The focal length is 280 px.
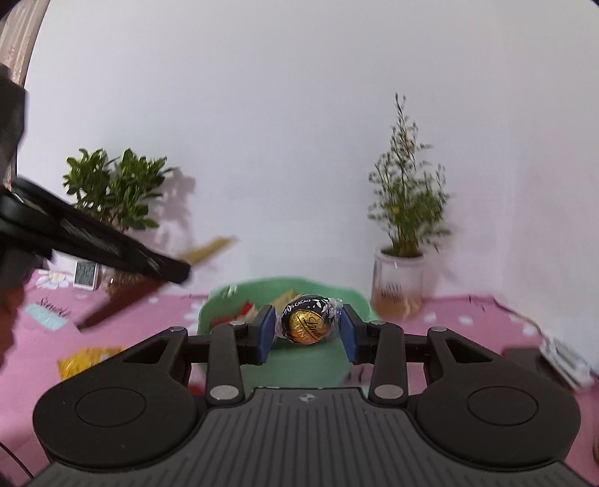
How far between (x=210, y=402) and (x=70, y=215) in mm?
103

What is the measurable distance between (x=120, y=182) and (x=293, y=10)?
481mm

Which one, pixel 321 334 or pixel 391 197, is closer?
pixel 321 334

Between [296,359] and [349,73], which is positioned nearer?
[296,359]

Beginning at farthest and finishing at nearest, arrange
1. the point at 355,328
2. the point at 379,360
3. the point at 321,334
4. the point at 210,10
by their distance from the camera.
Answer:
the point at 210,10
the point at 321,334
the point at 355,328
the point at 379,360

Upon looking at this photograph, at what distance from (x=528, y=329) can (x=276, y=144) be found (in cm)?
56.8

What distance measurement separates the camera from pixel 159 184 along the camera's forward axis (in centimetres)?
51.1

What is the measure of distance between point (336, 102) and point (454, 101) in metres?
0.23

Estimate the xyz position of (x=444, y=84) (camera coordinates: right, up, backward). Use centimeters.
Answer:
(26.6, 30.6, -43.4)

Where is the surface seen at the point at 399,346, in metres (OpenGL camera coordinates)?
(0.028, -0.032, -0.079)

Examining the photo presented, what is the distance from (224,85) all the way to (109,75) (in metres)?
0.33

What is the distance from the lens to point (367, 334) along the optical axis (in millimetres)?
99

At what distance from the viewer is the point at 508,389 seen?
0.05 m

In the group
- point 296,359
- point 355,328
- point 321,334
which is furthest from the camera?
point 296,359

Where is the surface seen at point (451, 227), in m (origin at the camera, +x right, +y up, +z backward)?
(0.285, 0.029, -0.502)

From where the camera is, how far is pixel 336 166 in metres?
0.49

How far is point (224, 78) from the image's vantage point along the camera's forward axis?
1.511ft

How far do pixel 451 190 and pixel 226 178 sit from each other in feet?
1.42

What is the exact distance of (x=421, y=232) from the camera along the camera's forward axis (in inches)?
17.60

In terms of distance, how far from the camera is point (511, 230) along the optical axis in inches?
19.13

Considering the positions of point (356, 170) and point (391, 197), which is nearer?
point (391, 197)

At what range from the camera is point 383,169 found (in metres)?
0.45

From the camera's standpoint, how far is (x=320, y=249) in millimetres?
533
